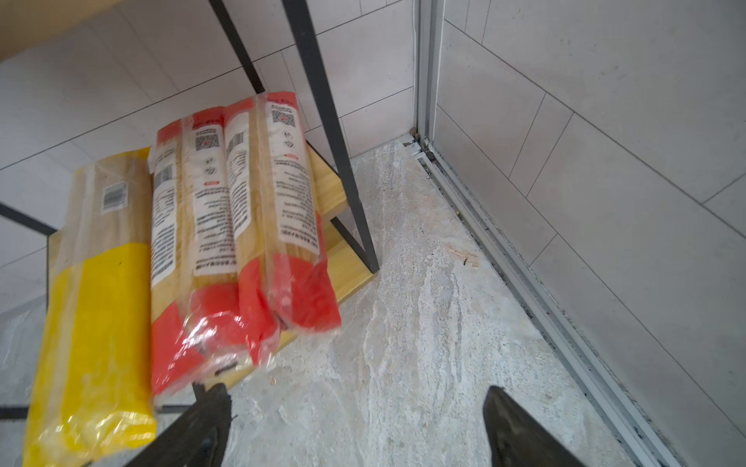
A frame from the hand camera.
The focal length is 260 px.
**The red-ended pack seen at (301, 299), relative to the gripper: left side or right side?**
From what I can see, left.

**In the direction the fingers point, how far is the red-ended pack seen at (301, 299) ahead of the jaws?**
68 millimetres forward.

